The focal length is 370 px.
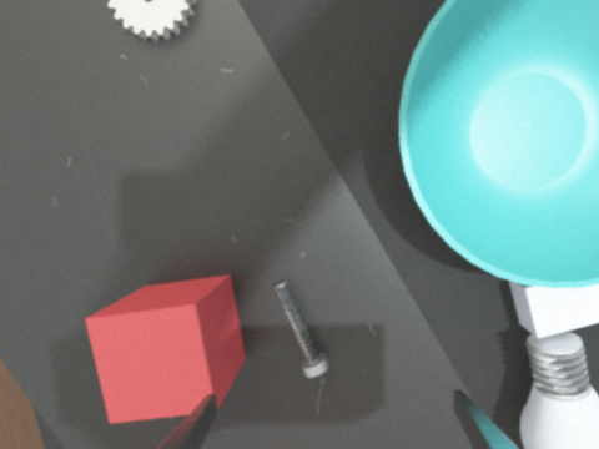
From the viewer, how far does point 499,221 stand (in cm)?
18.9

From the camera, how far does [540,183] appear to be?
7.55 inches

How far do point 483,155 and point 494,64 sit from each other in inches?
1.85

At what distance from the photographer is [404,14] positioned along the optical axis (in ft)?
0.635

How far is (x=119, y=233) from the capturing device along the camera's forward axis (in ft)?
0.748

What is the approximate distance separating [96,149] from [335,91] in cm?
14.0

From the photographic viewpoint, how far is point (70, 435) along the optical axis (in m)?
0.249

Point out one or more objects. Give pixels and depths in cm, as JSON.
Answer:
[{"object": "block", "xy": [592, 301], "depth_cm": 17.9}, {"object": "cube", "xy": [167, 348], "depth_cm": 17.6}, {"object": "bulb", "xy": [565, 399], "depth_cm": 17.3}, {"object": "bowl", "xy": [568, 132], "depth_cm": 18.7}, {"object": "bolt", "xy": [302, 333], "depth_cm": 21.1}]

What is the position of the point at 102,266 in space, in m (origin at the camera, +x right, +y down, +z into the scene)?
(-0.116, 0.025, 0.232)

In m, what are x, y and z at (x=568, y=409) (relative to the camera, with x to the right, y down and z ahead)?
(0.132, 0.091, 0.172)

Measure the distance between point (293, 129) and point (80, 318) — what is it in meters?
0.173

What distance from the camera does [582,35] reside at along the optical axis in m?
0.173

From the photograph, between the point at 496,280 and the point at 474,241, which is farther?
the point at 496,280

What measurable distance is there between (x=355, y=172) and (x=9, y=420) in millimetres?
1535

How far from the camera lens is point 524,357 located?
0.683ft

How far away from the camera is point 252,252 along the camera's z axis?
22.0 cm
